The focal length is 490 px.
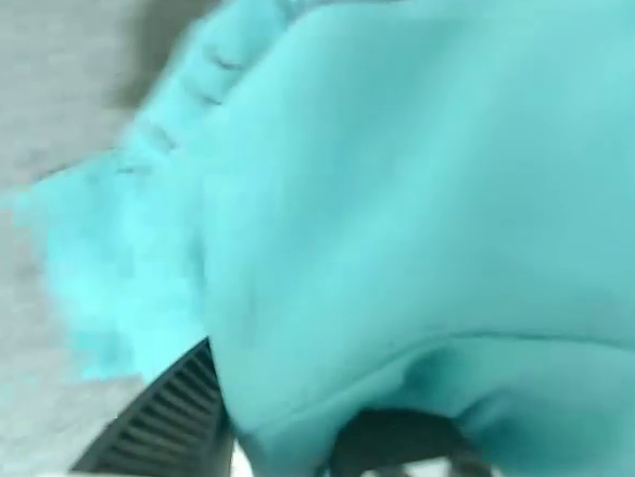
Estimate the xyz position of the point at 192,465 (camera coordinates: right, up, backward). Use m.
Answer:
(-0.021, -0.038, -0.082)

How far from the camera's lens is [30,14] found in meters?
0.232

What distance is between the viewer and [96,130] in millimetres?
232

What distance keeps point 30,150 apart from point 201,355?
18.0 cm

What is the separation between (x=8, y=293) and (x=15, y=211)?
0.136ft

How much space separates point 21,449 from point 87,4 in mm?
221

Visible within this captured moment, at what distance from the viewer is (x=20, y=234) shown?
240 millimetres

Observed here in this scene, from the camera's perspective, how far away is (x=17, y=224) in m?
0.239

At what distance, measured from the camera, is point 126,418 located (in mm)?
90

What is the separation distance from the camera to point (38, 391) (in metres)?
0.245

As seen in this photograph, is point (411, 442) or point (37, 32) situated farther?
point (37, 32)

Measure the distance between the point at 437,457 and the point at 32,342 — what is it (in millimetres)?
229

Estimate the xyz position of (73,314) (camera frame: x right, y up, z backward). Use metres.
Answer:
(-0.116, -0.036, -0.231)

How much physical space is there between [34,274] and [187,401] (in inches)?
7.24

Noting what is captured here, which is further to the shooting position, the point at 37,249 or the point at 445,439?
the point at 37,249

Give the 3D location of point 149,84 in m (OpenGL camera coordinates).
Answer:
(-0.079, 0.072, -0.230)

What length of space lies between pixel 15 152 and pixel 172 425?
20.4cm

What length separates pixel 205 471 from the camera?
0.267 ft

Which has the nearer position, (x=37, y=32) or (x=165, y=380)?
(x=165, y=380)

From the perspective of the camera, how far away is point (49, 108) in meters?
0.233

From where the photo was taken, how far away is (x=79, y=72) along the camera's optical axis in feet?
0.755
